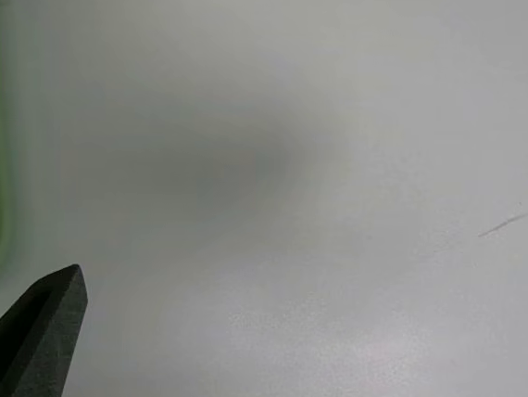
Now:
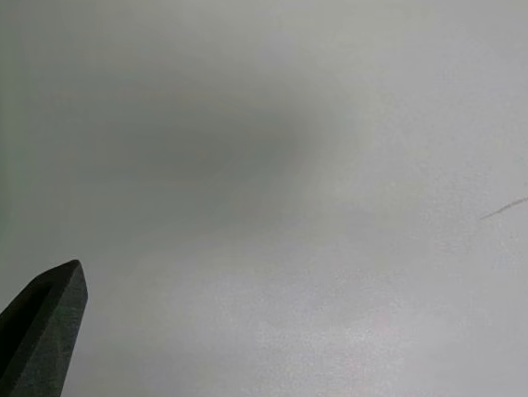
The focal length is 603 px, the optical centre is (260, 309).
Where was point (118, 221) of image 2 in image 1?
[134, 248]
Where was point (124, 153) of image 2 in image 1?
[138, 185]
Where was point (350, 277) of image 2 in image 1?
[355, 295]
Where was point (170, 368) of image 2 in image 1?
[186, 386]
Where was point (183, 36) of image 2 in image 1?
[191, 76]
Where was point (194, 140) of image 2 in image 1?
[203, 171]
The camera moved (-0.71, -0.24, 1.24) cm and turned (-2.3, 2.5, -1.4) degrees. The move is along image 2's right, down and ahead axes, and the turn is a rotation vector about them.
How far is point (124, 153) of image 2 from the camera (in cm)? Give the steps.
In image 1: (138, 185)
Lens distortion: small
With the camera's turn undone = (138, 185) rotated by (2.3, -2.5, 1.4) degrees = (113, 155)
Shift in x = 113 - 124 = -11 px
Pixels from centre = 113 - 260 = -147 px
Depth = (focal length · move right - pixels from centre · move ahead) / shift = (603 · (-0.71) - (-147) · 1.24) / (-11) = (-428.13 - (-182.28)) / (-11) = -245.85 / (-11) = 22.3 cm
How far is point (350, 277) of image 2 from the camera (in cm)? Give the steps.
In image 1: (355, 295)
Lens distortion: small
With the camera's turn undone = (355, 295) rotated by (2.3, -2.5, 1.4) degrees = (329, 273)
Shift in x = 329 - 350 = -21 px
Pixels from centre = 329 - 260 = 69 px
Depth = (focal length · move right - pixels from centre · move ahead) / shift = (603 · (-0.71) - 69 · 1.24) / (-21) = (-428.13 - 85.56) / (-21) = -513.69 / (-21) = 24.5 cm
